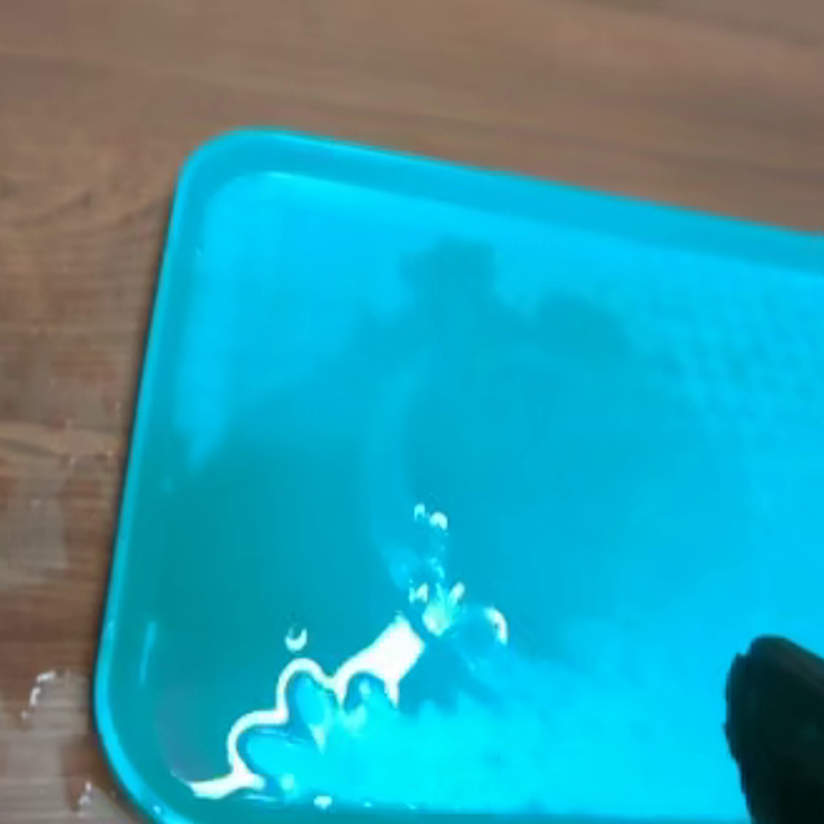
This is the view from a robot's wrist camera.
Determine the left-right offset of the tray at (571, 433) from the fingertips. [inches] A rough figure will do.

Right: 4 in

How far does the hand have to reach forward to get level with the tray at (571, 433)? [inches] A rough figure will do.

9 in

